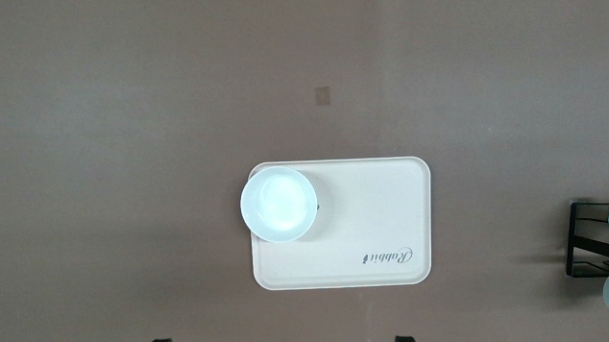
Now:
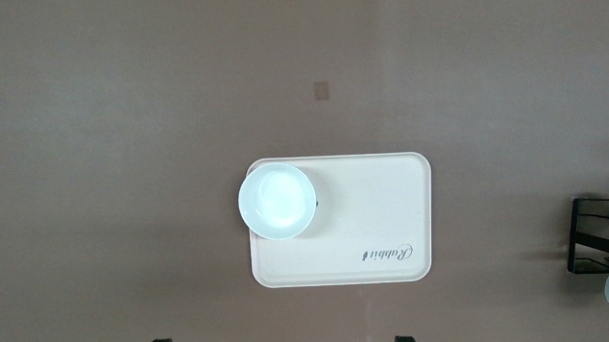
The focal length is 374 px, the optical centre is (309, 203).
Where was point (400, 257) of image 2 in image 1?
[400, 261]
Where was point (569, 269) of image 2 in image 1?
[567, 272]
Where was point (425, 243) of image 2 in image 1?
[424, 246]
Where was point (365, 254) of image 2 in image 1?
[365, 257]
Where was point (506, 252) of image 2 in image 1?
[505, 255]
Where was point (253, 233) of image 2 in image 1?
[254, 236]
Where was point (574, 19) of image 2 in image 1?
[572, 26]
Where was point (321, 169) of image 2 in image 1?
[322, 173]
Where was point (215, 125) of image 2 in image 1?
[218, 129]
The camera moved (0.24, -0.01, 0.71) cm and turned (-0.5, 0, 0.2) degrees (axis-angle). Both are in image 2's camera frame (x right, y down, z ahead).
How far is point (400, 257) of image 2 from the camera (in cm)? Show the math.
In image 1: (400, 261)
Lens distortion: small
Without the rotation = (400, 261) rotated by (0.5, 0, -0.2) degrees = (400, 257)
Shift in x = 400 - 400 = 0 px, too small to triangulate
Estimated depth ≈ 63.6 cm
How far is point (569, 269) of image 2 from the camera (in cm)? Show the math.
In image 1: (567, 272)
Lens distortion: small
Without the rotation = (567, 272) rotated by (0.5, 0, -0.2) degrees = (567, 268)
Shift in x = 567 - 569 = -2 px, too small to triangulate
Estimated depth ≈ 63.9 cm
